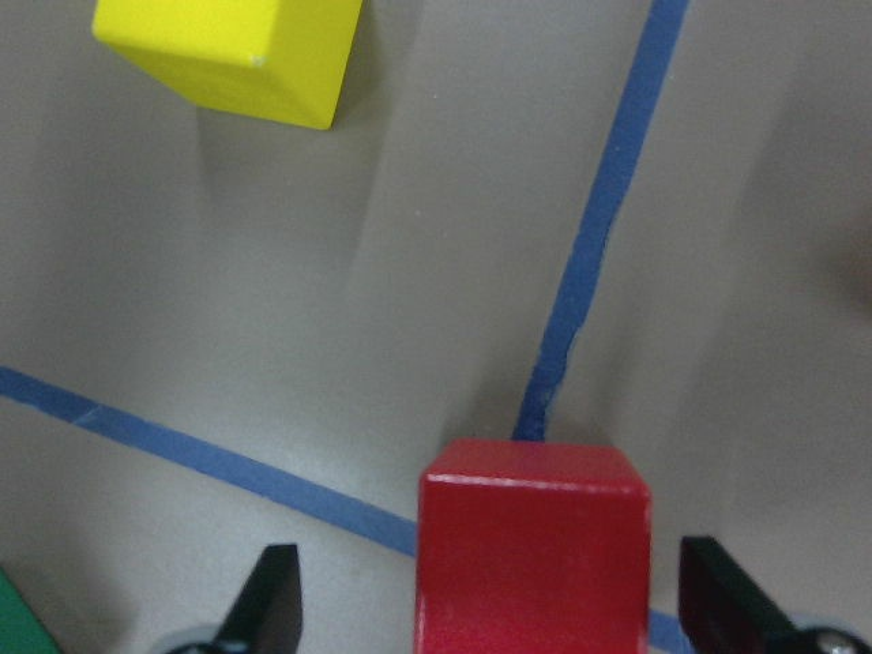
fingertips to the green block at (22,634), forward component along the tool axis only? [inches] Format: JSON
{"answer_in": 1.4}
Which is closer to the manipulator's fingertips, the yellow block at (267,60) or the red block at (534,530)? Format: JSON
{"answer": "red block"}
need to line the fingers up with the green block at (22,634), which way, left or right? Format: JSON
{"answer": "left"}
